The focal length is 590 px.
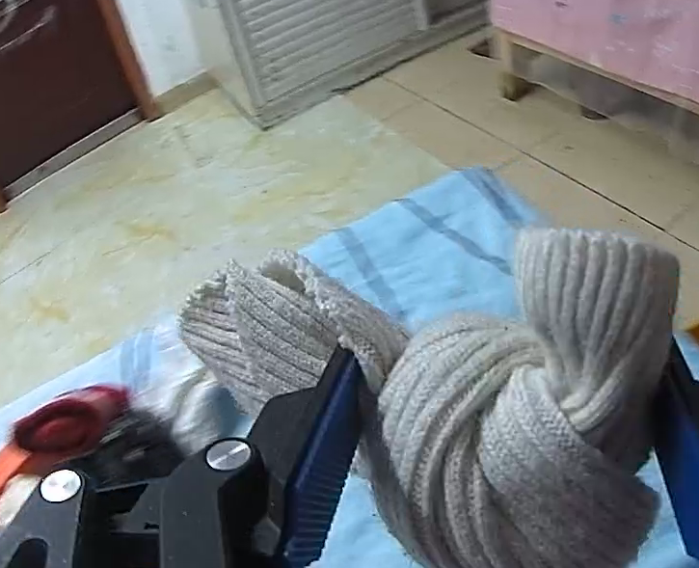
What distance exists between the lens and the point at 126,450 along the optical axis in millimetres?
251

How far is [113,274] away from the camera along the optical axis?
68.64 inches

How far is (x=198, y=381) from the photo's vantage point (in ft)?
1.02

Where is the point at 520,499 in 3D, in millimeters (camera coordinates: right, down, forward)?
(27, 37, 93)

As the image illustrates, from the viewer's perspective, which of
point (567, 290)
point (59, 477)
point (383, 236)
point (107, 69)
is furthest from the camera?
point (107, 69)

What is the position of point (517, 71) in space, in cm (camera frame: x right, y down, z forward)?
(52.0, -67.3, 173.7)

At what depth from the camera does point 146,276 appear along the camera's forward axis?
66.83 inches

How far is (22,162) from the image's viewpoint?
228.6cm

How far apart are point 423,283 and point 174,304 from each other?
1349mm

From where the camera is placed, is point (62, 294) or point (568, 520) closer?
point (568, 520)

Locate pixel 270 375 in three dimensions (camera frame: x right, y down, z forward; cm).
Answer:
(-2.0, 2.3, 14.5)

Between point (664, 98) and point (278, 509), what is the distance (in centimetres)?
147.4

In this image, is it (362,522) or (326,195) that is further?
(326,195)

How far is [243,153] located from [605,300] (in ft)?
6.61

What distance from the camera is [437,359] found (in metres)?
0.11

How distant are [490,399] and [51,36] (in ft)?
8.38

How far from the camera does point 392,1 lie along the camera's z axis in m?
2.03

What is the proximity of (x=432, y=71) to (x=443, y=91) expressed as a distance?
164mm

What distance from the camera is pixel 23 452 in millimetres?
264

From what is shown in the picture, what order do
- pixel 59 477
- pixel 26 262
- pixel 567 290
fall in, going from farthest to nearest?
1. pixel 26 262
2. pixel 567 290
3. pixel 59 477

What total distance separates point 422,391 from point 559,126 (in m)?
1.72

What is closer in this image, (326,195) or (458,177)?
(458,177)

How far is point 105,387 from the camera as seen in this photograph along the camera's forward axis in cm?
29.7
